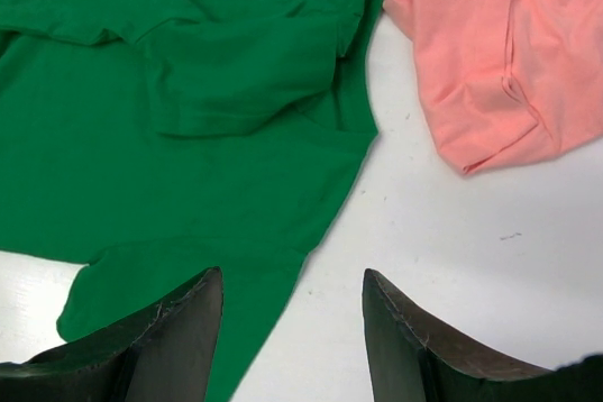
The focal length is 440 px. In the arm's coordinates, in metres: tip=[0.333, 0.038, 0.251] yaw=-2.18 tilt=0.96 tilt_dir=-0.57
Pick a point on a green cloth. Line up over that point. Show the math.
Green cloth: at (156, 119)
Going straight down, the gripper lands at: (321, 266)
Gap right in the picture ≈ -0.147 m
Gap up in the picture ≈ 0.130 m
Picture right, in the arm's axes = (cos(yaw), sin(yaw)) = (cos(-2.18), sin(-2.18)) = (-0.572, -0.820)
Picture up, in the arm's axes = (-sin(yaw), cos(yaw)) = (0.820, -0.572)
Move = gap right × picture right + gap up × picture up = -0.147 × (-0.572, -0.820) + 0.130 × (0.820, -0.572) = (0.191, 0.046) m
New position = tip + move = (0.333, 0.038) + (0.191, 0.046) = (0.524, 0.084) m
Distance to move = √(0.191² + 0.046²) = 0.196 m
Lined up before the move (within 0.02 m)? 0.196 ≥ 0.02, so no
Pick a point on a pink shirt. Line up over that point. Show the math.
Pink shirt: at (536, 48)
Going straight down, the gripper lands at: (321, 266)
Gap right in the picture ≈ 0.185 m
Gap up in the picture ≈ 0.184 m
Picture right, in the arm's axes = (cos(yaw), sin(yaw)) = (cos(-2.18), sin(-2.18)) = (-0.572, -0.820)
Picture up, in the arm's axes = (-sin(yaw), cos(yaw)) = (0.820, -0.572)
Move = gap right × picture right + gap up × picture up = 0.185 × (-0.572, -0.820) + 0.184 × (0.820, -0.572) = (0.045, -0.257) m
New position = tip + move = (0.333, 0.038) + (0.045, -0.257) = (0.378, -0.219) m
Distance to move = √(0.045² + (-0.257)²) = 0.261 m
Lined up before the move (within 0.02 m)? 0.261 ≥ 0.02, so no
